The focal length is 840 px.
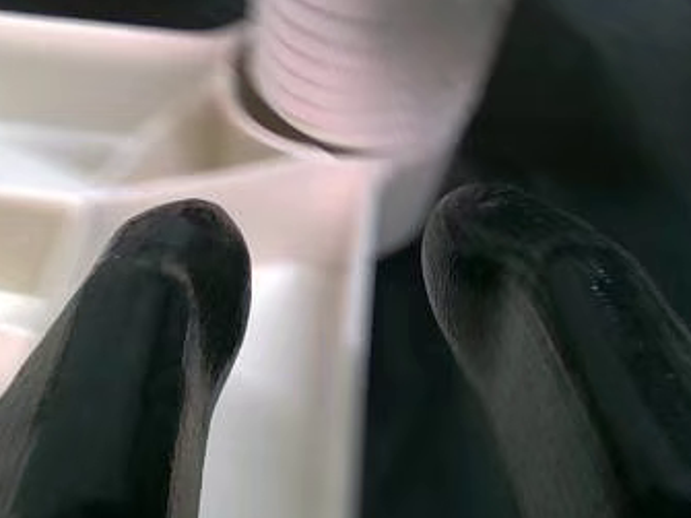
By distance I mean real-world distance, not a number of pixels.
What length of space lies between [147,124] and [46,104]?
0.03 m

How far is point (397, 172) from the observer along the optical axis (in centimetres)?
16.7

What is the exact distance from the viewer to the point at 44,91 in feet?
0.60

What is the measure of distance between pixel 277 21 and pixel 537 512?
0.10 meters

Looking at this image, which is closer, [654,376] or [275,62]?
[654,376]

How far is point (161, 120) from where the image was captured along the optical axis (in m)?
0.18

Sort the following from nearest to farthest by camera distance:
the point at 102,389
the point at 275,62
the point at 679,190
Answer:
the point at 102,389
the point at 275,62
the point at 679,190

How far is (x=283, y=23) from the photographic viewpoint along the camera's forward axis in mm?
147

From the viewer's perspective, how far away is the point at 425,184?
0.590 ft

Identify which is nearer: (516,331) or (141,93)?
(516,331)

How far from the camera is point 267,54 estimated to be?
15.4cm

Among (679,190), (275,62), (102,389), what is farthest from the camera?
(679,190)

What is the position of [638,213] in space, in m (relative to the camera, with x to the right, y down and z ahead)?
(0.072, -0.011, 0.214)

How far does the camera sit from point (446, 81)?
0.15 meters

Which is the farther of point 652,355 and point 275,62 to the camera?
point 275,62

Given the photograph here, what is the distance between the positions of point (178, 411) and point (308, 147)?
10.3 centimetres

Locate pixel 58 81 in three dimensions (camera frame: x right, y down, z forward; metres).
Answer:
(-0.067, -0.041, 0.182)

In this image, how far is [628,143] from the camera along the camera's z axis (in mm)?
229

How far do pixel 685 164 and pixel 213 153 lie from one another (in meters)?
0.13

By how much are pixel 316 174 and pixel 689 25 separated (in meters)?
0.16

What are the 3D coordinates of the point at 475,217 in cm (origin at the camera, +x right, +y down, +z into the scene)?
(1.4, -0.5, 9.3)

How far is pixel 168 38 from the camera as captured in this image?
179mm
